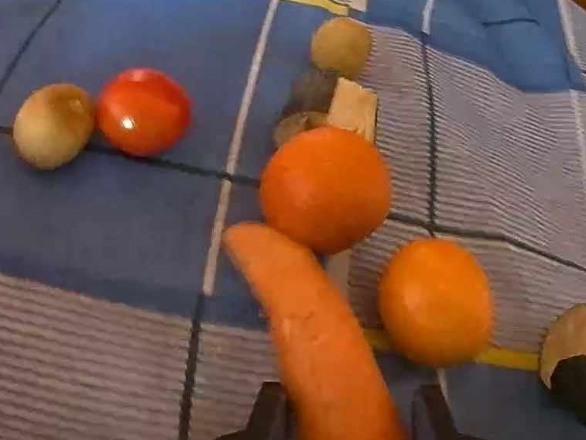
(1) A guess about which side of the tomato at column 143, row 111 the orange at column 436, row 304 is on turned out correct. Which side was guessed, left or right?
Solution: Right.
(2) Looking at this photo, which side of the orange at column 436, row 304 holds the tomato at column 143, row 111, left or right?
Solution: Left.
